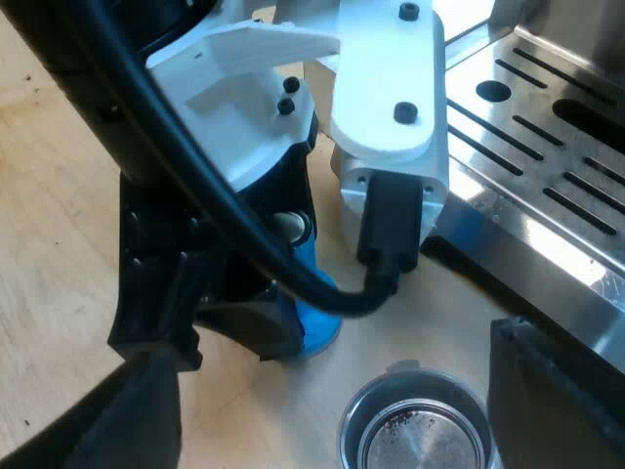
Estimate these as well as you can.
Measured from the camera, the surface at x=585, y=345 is 25.9cm away.
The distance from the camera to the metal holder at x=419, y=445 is 23.9cm.
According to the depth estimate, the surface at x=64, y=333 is 29.7cm from the camera.
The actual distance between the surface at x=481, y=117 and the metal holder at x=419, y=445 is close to 16.6cm.
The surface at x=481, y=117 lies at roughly 30.8cm from the camera.
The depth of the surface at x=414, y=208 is 14.9cm.
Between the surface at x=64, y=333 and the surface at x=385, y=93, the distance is 22.0cm.
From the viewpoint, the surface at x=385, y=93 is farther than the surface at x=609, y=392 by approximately 7.0cm.
